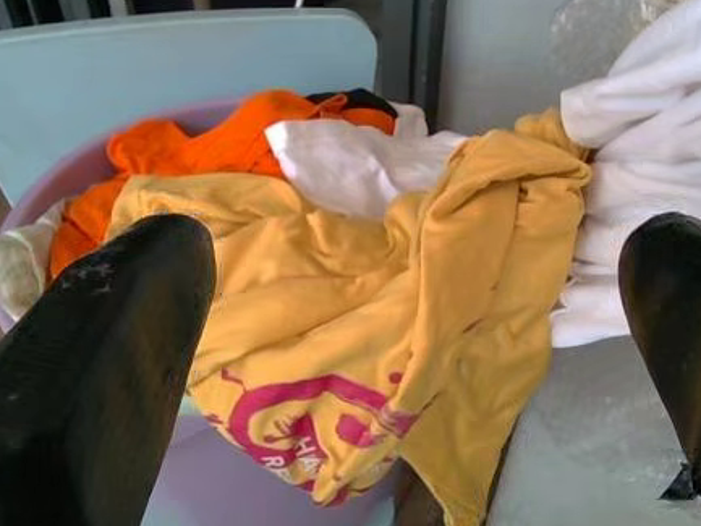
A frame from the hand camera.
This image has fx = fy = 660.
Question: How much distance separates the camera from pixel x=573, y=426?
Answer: Roughly 0.423 m.

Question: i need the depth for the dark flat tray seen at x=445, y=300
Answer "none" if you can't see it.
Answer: none

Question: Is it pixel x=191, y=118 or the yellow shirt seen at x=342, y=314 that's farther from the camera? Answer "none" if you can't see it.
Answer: Pixel x=191, y=118.

